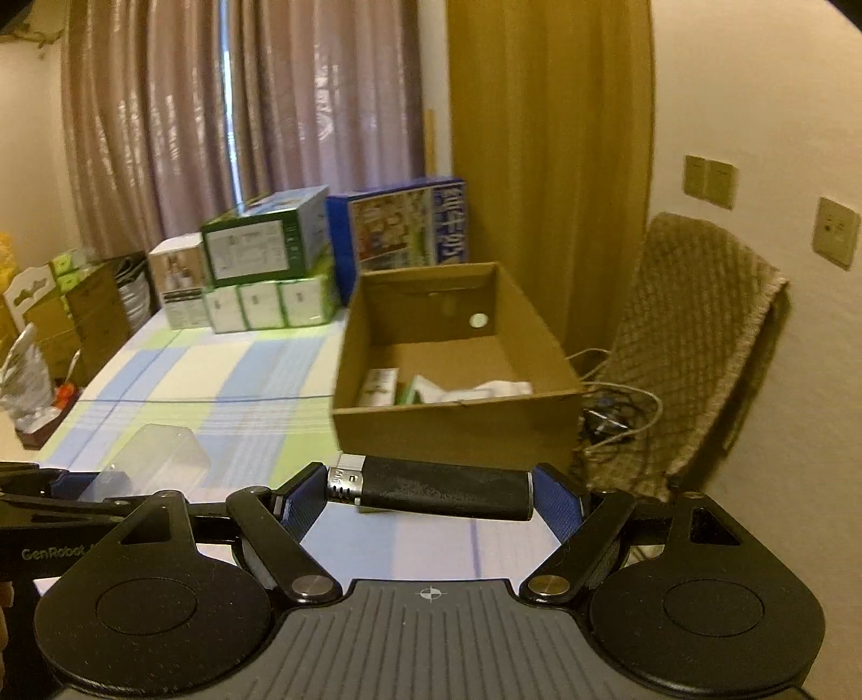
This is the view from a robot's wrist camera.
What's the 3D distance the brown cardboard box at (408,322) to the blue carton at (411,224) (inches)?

That's roughly 9 in.

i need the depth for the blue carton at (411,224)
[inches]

Looks like 29 in.

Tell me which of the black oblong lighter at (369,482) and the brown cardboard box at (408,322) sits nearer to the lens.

The black oblong lighter is closest.

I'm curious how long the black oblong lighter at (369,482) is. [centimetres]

close to 7 cm

